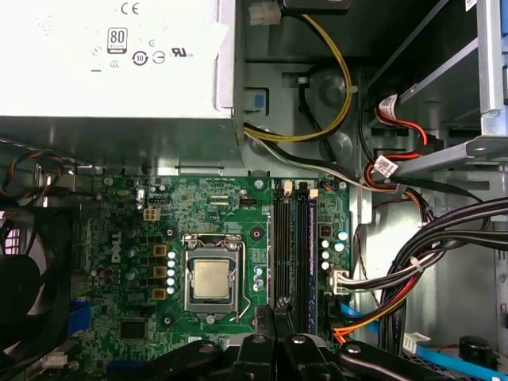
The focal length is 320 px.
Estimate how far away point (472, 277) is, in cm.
28.6
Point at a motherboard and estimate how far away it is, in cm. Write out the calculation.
Location: (182, 253)
Edges: (90, 276), (333, 274)
Apparent size = √((333 - 90)² + (276 - 274)²) = 243 px
Physical size ≈ 20.6 cm
Distance = focal length × physical size / apparent size = 320 × 20.6 / 243 = 27.1 cm
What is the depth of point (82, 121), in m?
0.142
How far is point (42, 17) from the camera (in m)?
0.136
